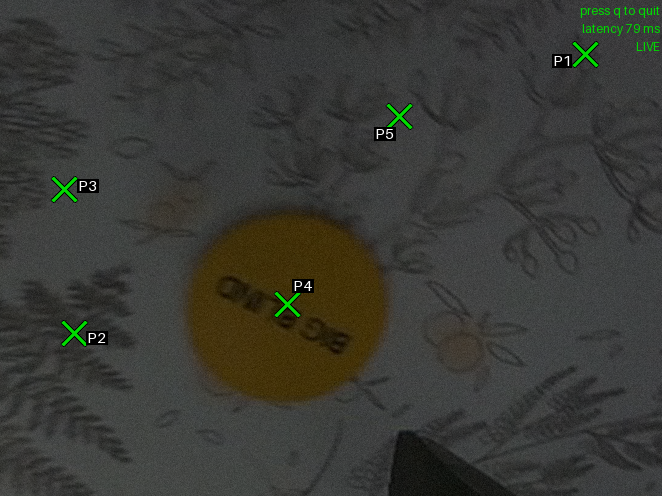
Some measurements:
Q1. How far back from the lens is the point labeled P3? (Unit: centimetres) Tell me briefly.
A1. I'd say 21.9 centimetres.

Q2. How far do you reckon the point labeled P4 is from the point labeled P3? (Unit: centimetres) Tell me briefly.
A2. approx 5.9 centimetres

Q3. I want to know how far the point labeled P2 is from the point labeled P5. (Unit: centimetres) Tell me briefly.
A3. The distance is about 9.3 centimetres.

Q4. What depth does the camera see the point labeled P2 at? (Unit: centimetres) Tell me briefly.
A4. That's 23.0 centimetres.

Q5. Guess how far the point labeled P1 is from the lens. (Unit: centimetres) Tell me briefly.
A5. It's about 22.2 centimetres away.

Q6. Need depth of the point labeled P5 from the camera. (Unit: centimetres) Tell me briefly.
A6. Depth: 22.2 centimetres.

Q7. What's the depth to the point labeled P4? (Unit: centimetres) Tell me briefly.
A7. The camera is 23.1 centimetres from the point labeled P4.

